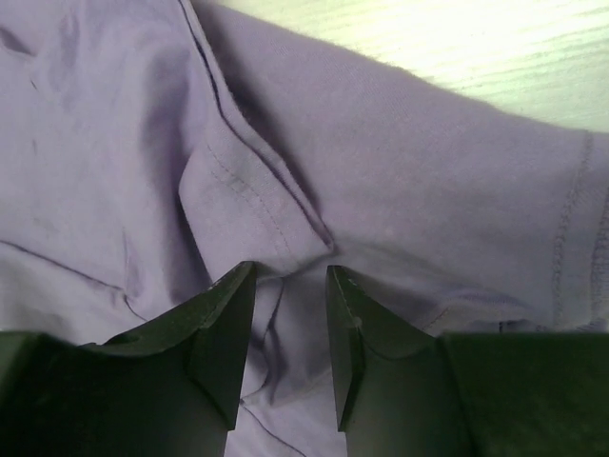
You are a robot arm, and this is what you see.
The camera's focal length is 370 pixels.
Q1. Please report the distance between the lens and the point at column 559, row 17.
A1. About 4 in

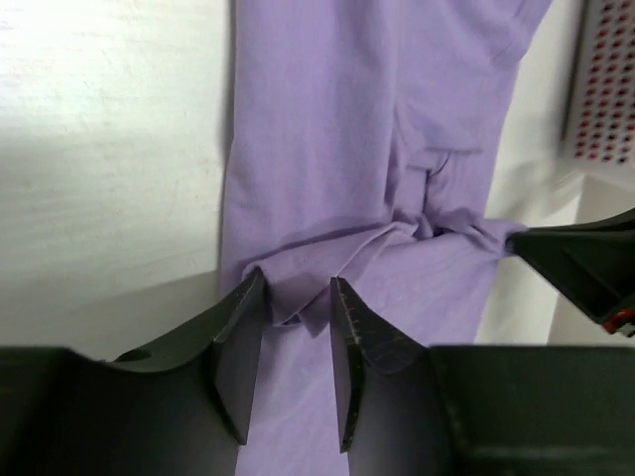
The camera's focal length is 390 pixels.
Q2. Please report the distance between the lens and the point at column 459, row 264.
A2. About 11 in

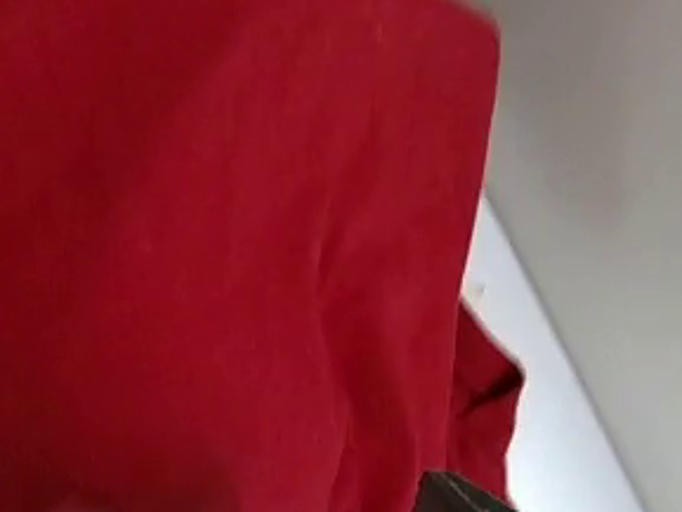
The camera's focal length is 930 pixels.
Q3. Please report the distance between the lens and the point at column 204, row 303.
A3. About 7 in

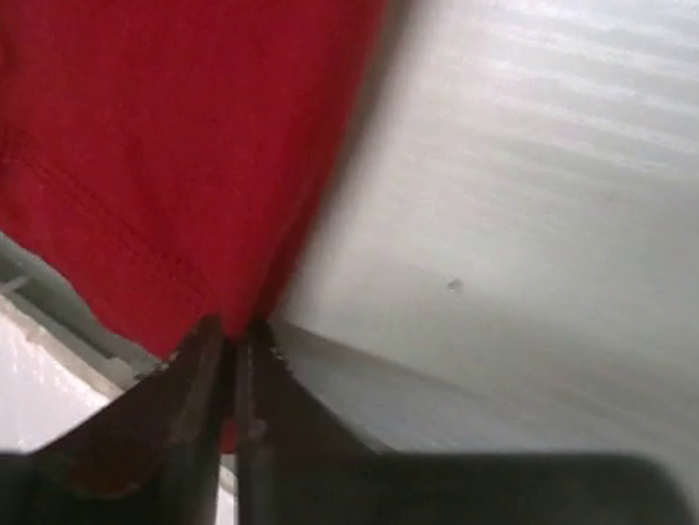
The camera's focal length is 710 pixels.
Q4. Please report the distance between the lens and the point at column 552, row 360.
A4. About 4 in

